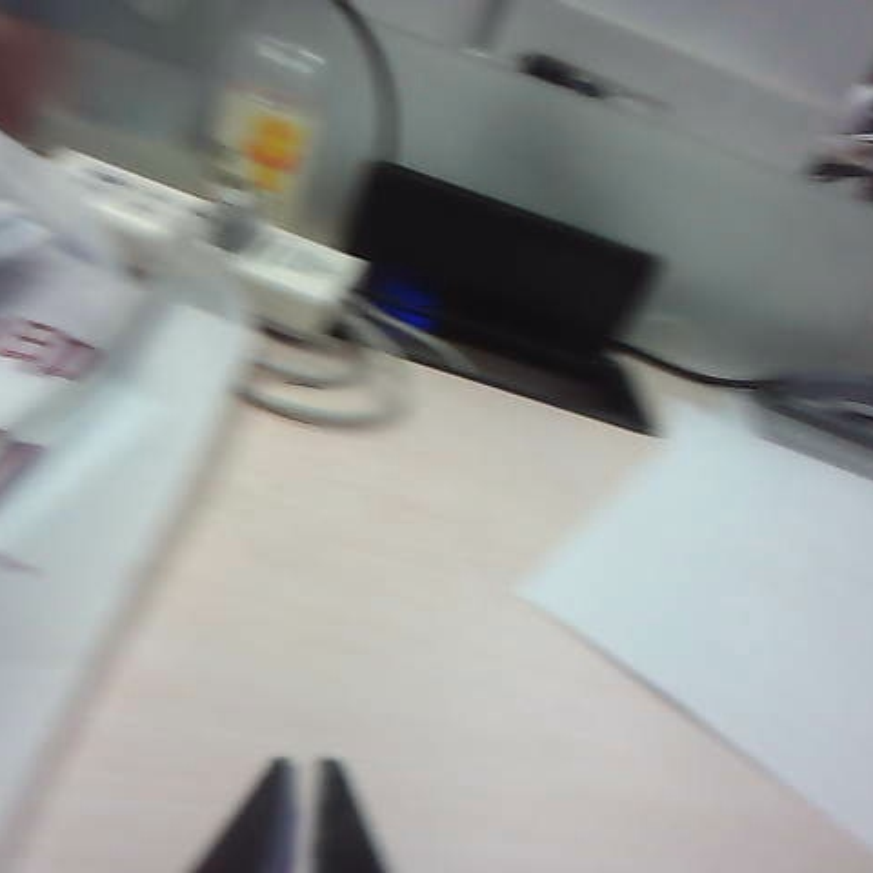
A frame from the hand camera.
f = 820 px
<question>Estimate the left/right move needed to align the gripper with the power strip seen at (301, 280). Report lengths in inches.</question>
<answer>left 1.7</answer>
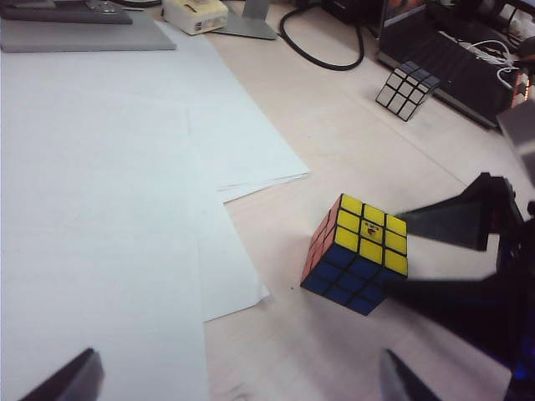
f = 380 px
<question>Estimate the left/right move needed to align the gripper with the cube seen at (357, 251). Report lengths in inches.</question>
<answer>right 2.5</answer>
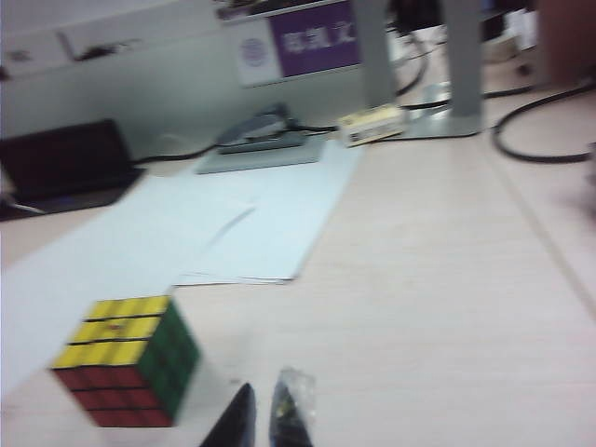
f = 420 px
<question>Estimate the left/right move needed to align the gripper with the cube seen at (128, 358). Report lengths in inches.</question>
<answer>left 3.6</answer>
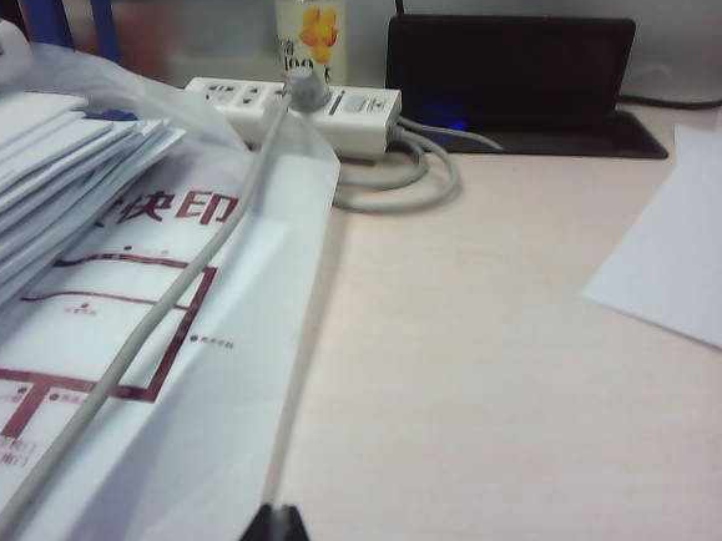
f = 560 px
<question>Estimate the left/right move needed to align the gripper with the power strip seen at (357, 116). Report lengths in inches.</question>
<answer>right 1.0</answer>
